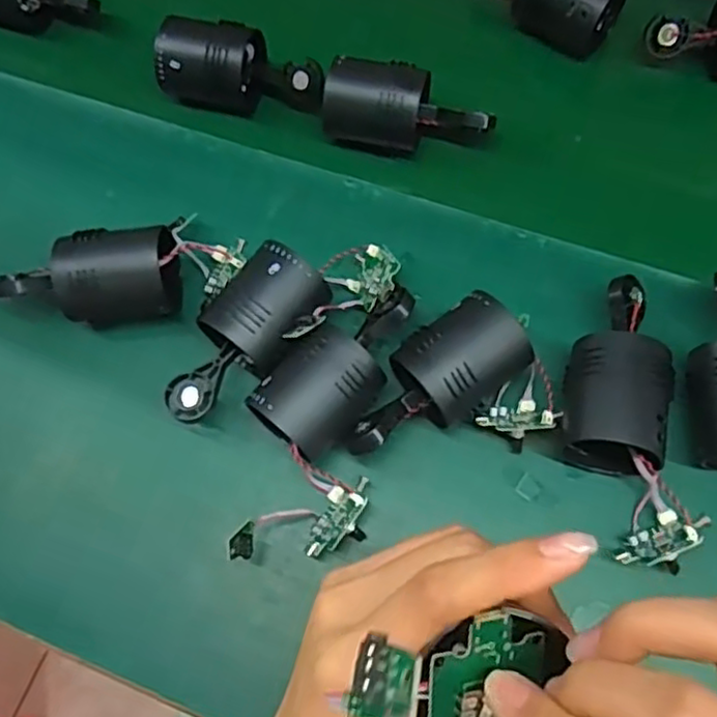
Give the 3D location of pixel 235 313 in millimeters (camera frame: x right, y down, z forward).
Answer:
(-71, -26, 407)

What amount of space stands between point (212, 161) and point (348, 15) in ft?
2.270

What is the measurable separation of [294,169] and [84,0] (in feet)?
0.751

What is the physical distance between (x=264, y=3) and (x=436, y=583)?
1.084 meters

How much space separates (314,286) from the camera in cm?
41.9

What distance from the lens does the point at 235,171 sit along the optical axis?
1.660ft

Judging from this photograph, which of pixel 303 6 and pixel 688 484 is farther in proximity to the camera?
pixel 303 6

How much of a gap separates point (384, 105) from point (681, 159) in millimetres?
247

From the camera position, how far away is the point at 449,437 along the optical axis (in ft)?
1.395

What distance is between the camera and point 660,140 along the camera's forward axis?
0.553m

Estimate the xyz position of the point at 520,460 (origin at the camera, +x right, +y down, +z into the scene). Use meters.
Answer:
(0.097, 0.061, 0.419)

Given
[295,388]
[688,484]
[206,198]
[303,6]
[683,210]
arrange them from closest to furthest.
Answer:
[295,388] → [688,484] → [206,198] → [683,210] → [303,6]

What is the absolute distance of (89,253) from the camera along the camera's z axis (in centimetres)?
42.4

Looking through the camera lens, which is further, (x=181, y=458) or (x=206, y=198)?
(x=206, y=198)

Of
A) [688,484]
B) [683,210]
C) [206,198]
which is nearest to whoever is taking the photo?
[688,484]

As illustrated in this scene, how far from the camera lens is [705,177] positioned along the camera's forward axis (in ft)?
1.784

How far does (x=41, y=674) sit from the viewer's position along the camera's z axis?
3.619 ft

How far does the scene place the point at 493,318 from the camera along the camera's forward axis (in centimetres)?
39.3

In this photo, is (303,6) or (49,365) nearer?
(49,365)

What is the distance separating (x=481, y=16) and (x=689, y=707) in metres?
0.542

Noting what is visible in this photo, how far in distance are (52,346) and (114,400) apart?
0.195 ft

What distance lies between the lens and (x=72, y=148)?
52.0cm

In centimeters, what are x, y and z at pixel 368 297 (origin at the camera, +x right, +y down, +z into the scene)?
(0.6, -3.8, 44.5)
